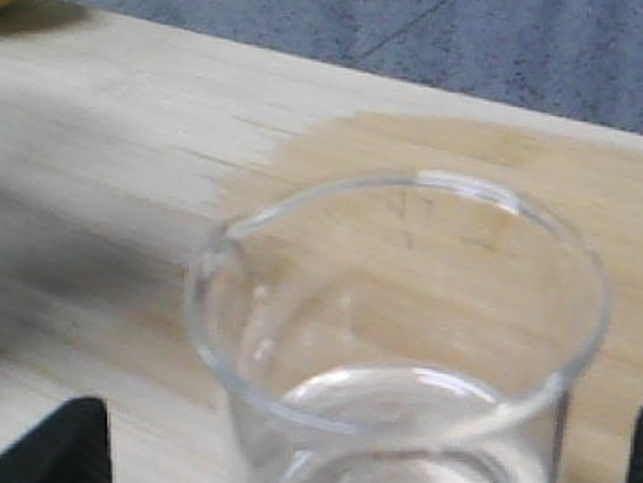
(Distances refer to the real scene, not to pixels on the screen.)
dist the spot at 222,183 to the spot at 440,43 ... 0.156 metres
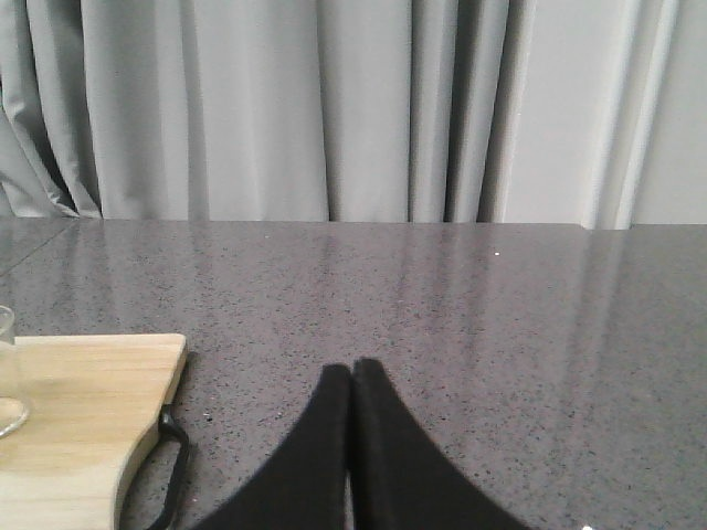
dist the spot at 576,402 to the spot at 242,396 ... 0.225 metres
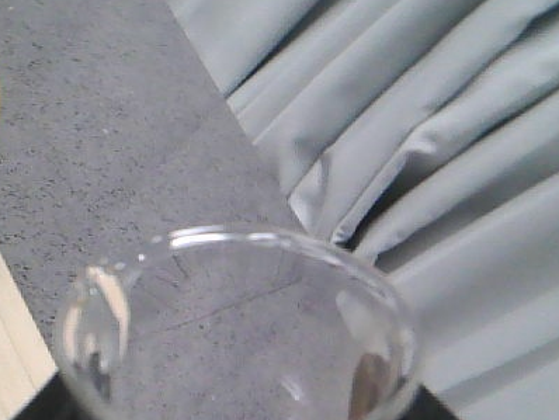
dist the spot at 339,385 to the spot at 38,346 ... 0.241 metres
